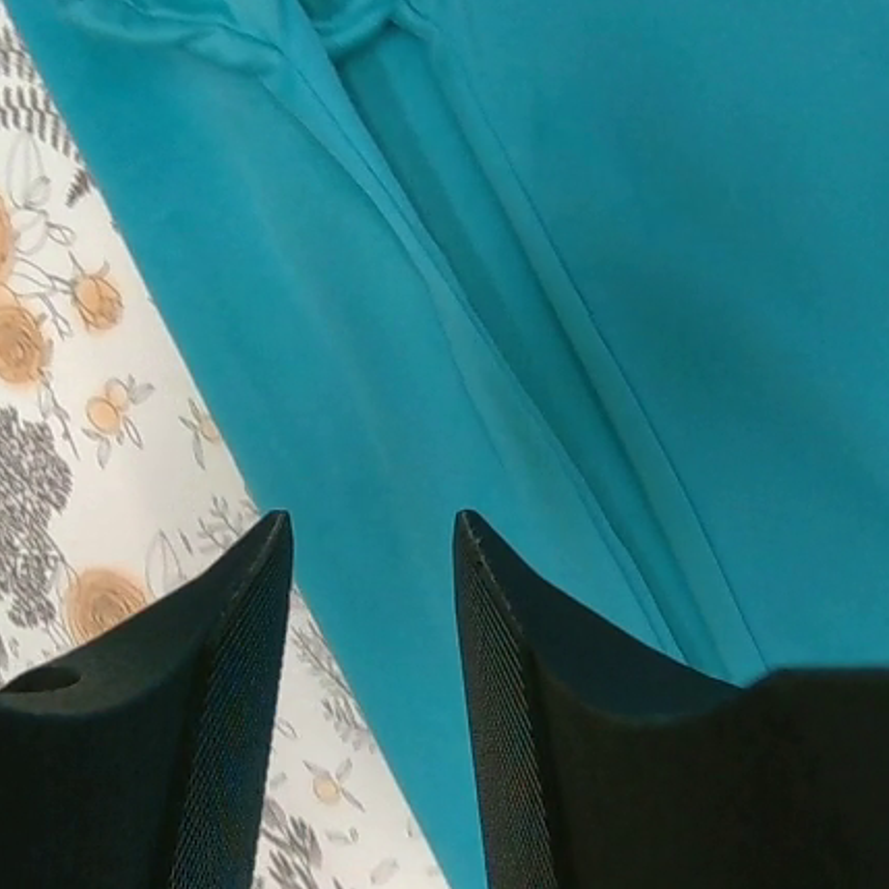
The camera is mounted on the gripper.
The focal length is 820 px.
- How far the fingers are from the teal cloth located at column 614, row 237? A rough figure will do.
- 109 mm
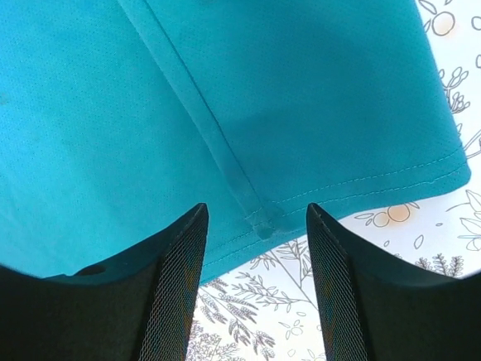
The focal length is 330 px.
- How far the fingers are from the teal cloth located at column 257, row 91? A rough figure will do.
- 54 mm
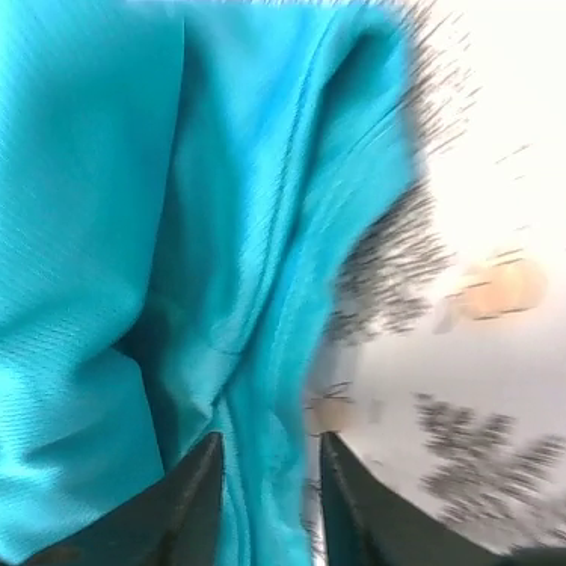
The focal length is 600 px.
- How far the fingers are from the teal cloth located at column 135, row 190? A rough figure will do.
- 68 mm
